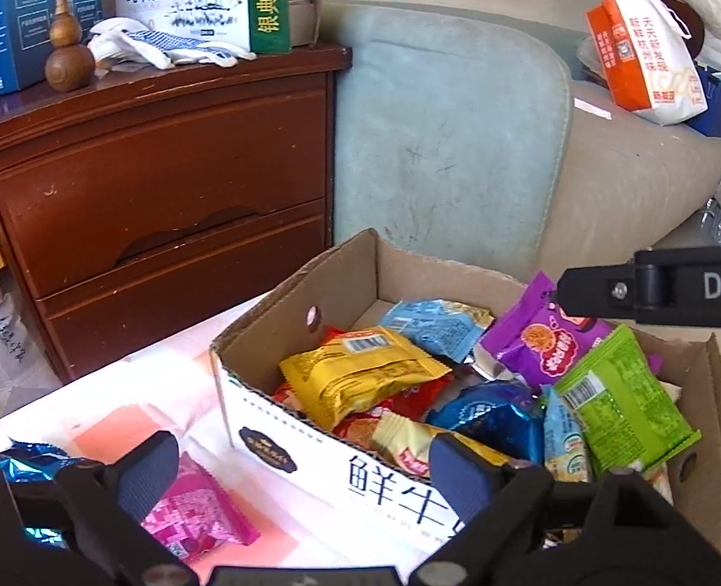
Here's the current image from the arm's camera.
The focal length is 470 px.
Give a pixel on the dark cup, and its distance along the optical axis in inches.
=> I'd need a view that shows the dark cup, and this one doesn't.
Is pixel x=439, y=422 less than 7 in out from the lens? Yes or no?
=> No
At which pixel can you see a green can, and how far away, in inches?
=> I don't see a green can.
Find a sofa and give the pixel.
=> x=448, y=126
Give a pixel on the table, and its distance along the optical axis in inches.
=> x=109, y=410, 11.7 in
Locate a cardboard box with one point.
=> x=291, y=447
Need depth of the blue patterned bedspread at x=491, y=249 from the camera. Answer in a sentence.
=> I don't see a blue patterned bedspread.
